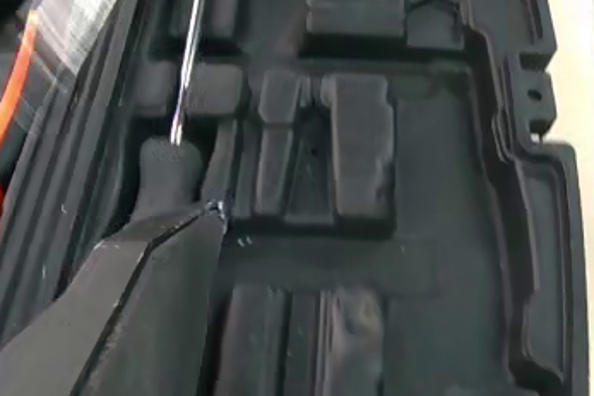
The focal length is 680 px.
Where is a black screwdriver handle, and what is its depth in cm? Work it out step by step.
Location: (172, 167)
Edges: (138, 177), (198, 185)
Size in the image = sqrt((198 - 138)**2 + (185 - 177)**2) = 61 px
True size ~ 1.7 cm
Distance = focal length * true size / size in the image = 680 * 1.7 / 61 = 19.0 cm
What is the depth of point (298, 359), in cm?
17.7
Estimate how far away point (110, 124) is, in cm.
20.0
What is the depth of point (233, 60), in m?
0.233
